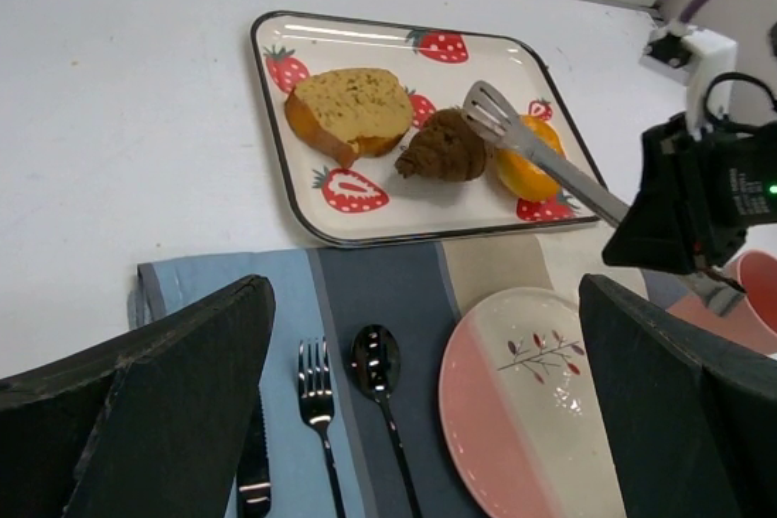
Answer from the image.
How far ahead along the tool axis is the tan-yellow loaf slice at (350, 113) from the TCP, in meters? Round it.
0.31 m.
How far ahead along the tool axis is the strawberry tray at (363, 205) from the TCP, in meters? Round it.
0.23 m.
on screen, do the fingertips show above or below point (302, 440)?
Above.
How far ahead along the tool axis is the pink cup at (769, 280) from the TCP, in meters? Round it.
0.18 m.
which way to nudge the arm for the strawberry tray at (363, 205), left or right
Left.
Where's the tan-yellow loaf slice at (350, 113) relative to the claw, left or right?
Left.
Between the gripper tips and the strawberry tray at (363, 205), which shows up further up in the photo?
The strawberry tray at (363, 205).
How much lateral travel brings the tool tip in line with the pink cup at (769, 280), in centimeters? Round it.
Right: 29 cm.
